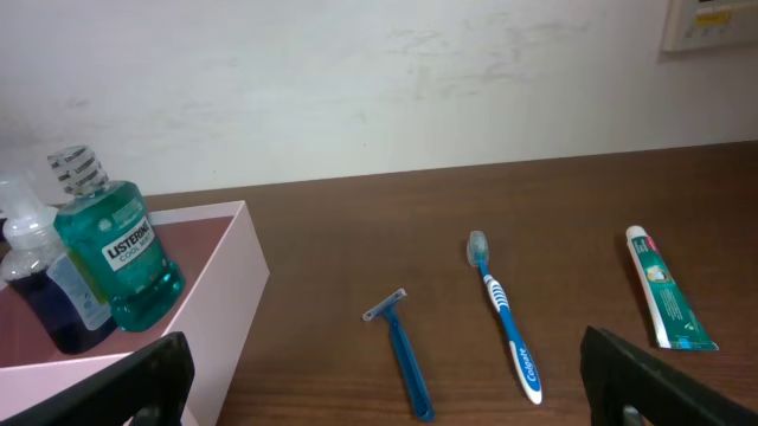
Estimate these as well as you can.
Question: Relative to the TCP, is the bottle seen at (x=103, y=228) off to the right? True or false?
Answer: False.

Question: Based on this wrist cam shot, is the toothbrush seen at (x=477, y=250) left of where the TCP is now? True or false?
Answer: False.

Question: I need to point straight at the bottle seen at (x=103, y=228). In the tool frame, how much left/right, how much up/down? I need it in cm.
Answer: Aligning the claw with the bottle seen at (x=103, y=228) in gripper coordinates takes 23.3 centimeters to the left and 7.7 centimeters down.

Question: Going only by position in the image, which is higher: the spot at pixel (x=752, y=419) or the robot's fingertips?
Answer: The robot's fingertips are higher in the image.

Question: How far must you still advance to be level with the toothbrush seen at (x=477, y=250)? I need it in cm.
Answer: 26.3 centimeters in the pointing direction.

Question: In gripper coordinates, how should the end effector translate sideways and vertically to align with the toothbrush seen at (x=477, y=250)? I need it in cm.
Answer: Move 10.1 centimeters to the right and 12.4 centimeters down.

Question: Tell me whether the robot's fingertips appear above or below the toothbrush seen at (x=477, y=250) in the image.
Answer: In the image, the robot's fingertips are below the toothbrush seen at (x=477, y=250).

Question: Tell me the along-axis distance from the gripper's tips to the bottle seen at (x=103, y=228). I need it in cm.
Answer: Still 21.5 centimeters.

